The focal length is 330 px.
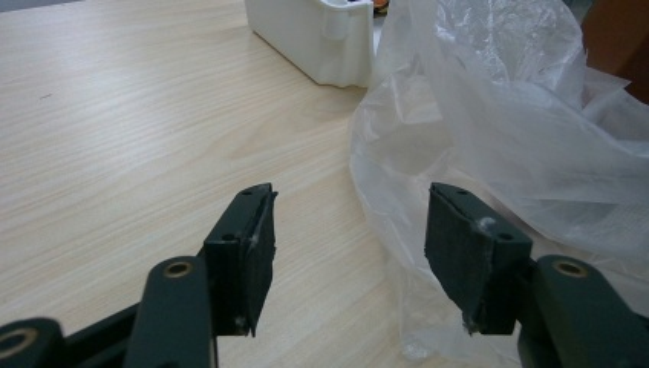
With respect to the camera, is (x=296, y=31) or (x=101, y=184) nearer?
(x=101, y=184)

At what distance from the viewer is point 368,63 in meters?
0.285

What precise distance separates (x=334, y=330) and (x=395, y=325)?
0.104ft

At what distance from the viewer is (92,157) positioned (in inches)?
9.19

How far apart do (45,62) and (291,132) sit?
0.823 feet

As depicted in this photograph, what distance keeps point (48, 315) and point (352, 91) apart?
267mm

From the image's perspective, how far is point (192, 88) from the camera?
297 millimetres

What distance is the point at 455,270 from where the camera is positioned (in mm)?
84

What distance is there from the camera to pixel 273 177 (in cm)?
23.3

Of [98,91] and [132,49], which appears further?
[132,49]

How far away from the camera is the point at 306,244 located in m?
0.199

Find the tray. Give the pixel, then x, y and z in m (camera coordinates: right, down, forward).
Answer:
(322,39), at (-0.002, -0.118, 0.269)

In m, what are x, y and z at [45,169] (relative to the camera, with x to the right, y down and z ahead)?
(-0.189, -0.010, 0.223)

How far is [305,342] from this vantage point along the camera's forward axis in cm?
16.2

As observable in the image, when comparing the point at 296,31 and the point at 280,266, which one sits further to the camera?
the point at 296,31

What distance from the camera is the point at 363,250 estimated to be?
19.9cm

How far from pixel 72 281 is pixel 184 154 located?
105 mm

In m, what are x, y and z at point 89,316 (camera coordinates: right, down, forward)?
(-0.116, 0.065, 0.163)
